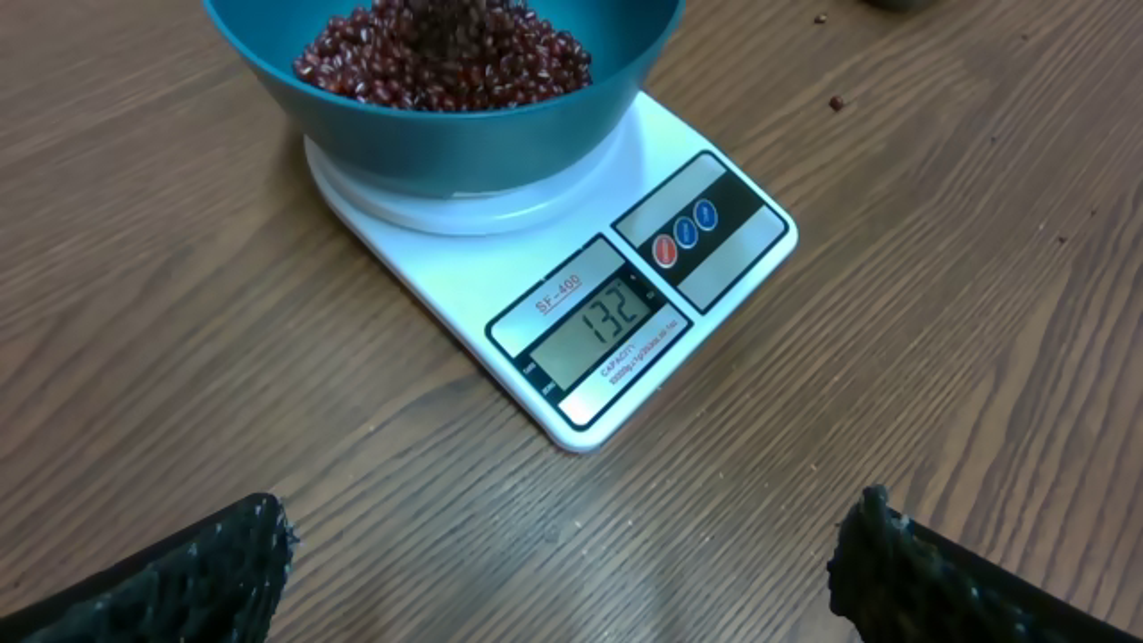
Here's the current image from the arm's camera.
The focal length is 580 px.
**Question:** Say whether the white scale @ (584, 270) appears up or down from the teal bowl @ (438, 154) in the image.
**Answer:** down

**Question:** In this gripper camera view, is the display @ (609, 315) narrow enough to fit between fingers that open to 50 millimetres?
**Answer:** Yes.

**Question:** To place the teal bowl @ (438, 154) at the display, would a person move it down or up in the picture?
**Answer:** down

